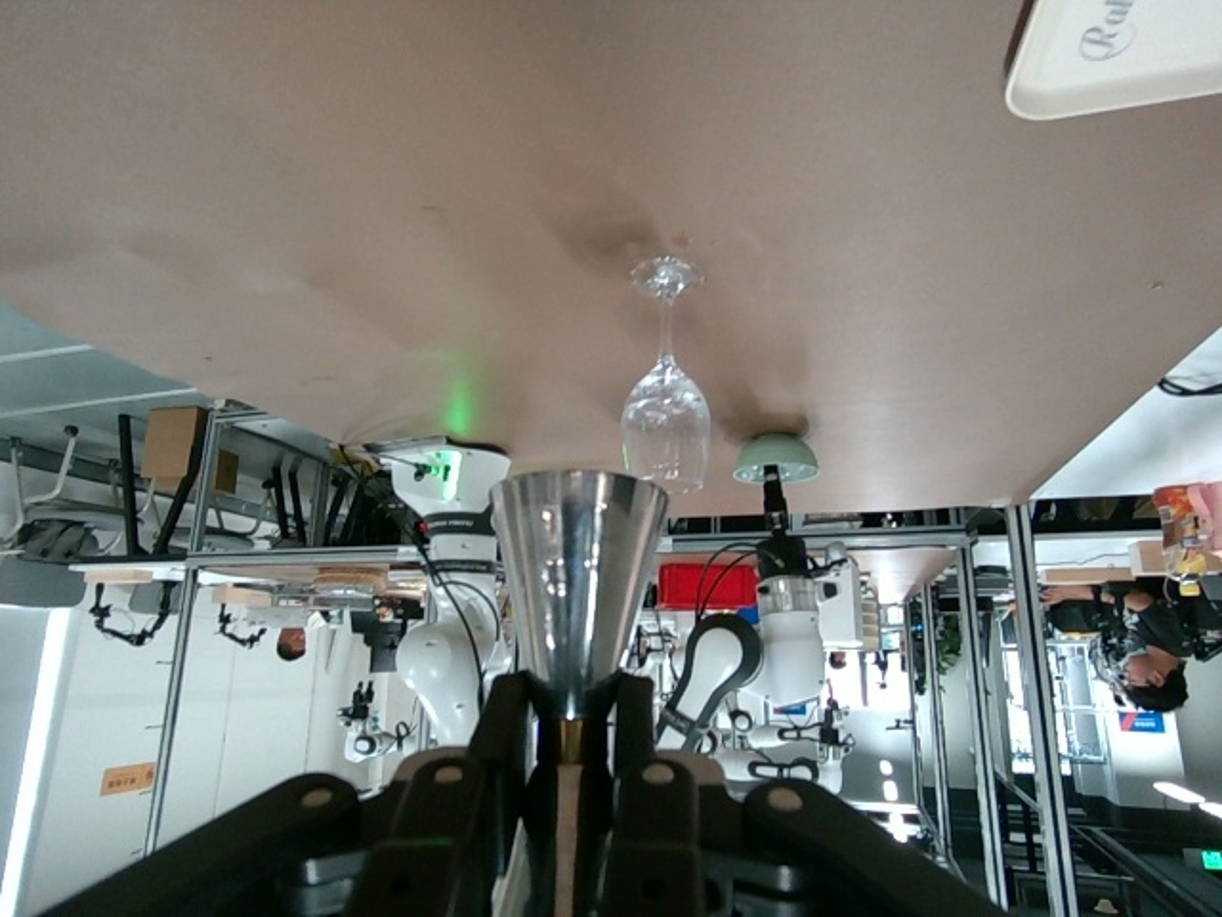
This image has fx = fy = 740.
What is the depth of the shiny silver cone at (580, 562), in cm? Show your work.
True size ≈ 4.8 cm
Opposite edges: (580, 472), (580, 717)
Size in the image = 717 - 472 = 245 px
Depth = focal length · true size / size in the image = 740 · 4.8 / 245 = 14.5 cm
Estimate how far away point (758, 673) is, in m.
0.965
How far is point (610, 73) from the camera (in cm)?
43.8
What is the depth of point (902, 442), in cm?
119.0
